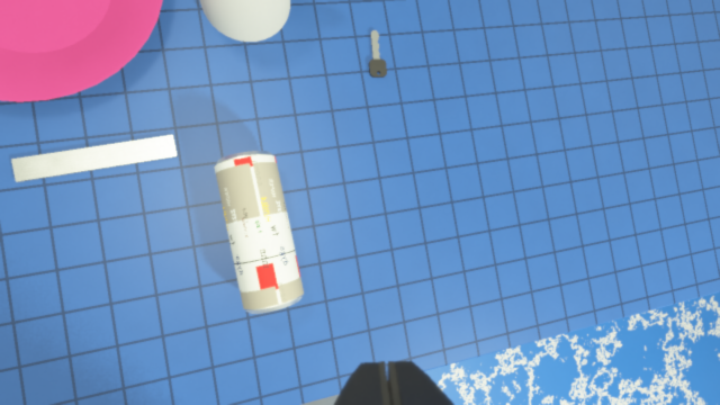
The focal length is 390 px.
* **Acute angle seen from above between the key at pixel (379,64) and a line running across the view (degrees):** 85
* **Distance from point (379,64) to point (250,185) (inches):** 7.4
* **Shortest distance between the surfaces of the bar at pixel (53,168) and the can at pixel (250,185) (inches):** 1.7
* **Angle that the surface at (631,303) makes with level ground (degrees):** 0
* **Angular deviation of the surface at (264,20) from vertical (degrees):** 0
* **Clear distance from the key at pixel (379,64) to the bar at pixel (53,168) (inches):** 7.9
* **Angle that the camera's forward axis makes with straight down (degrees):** 12
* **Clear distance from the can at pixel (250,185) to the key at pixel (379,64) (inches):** 5.3
